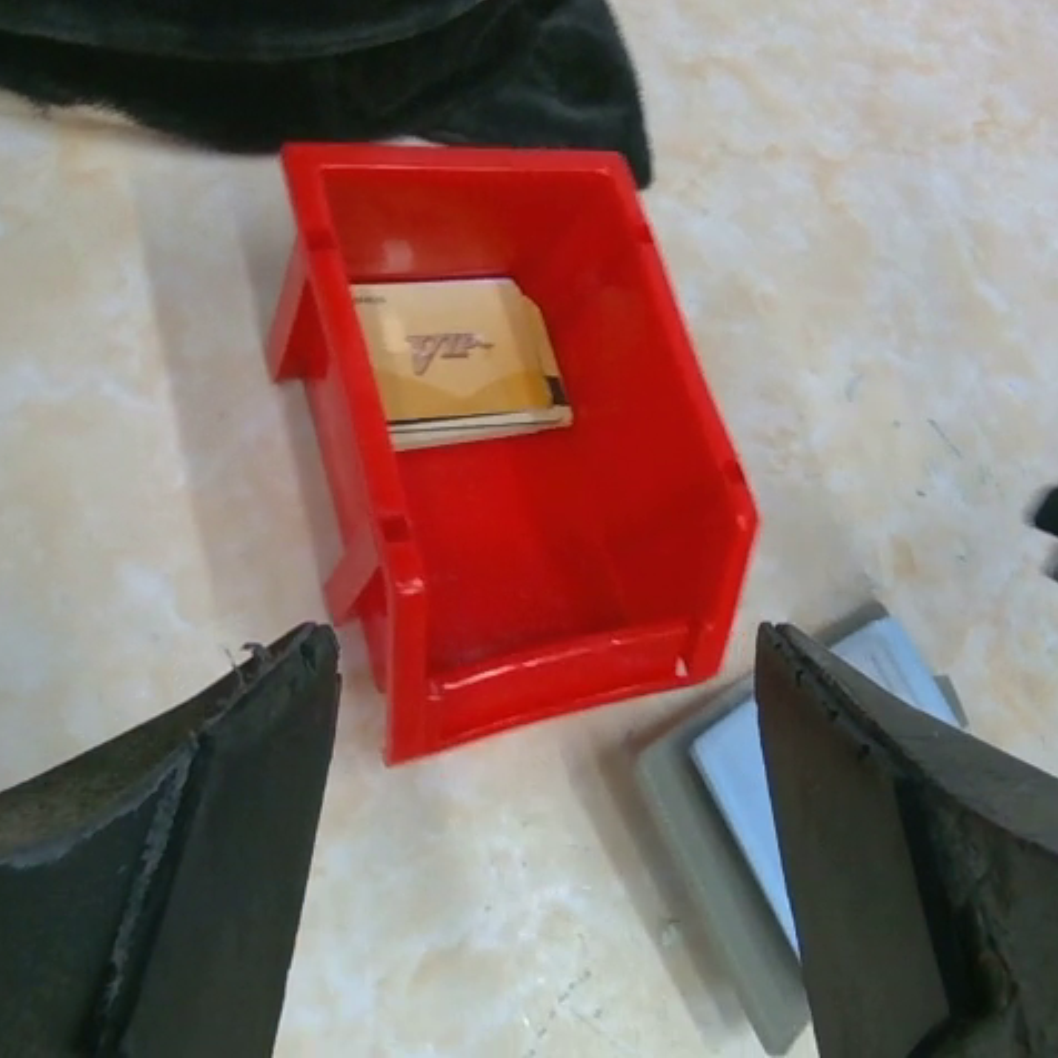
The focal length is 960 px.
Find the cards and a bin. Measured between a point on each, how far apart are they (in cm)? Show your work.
Cards: pixel (456, 358), depth: about 34.8 cm
Bin: pixel (699, 503), depth: about 31.2 cm
Offset in the image plane: about 9.8 cm
Depth offset = 34.8 - 31.2 = 3.6 cm
Total distance = sqrt(offset in the image plane^2 + depth offset^2) = sqrt(9.8^2 + 3.6^2) = 10.4 cm
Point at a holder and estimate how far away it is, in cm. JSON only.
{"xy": [743, 803], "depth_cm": 31.5}
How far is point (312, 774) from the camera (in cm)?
13.3
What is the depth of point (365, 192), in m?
0.298
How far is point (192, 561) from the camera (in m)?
0.306
